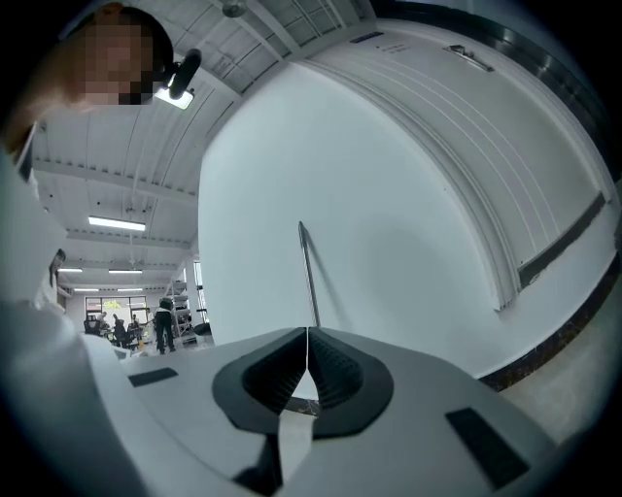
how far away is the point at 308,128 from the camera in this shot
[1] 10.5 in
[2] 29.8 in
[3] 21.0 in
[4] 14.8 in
[3]

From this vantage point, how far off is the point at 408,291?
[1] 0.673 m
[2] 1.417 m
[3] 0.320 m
[3]

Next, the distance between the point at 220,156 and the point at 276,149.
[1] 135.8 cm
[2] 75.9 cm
[2]

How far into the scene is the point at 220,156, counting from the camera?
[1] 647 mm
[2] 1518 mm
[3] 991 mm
[3]

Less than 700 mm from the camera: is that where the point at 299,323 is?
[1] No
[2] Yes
[2]

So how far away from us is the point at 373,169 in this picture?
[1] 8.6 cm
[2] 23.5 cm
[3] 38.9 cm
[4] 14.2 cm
[3]

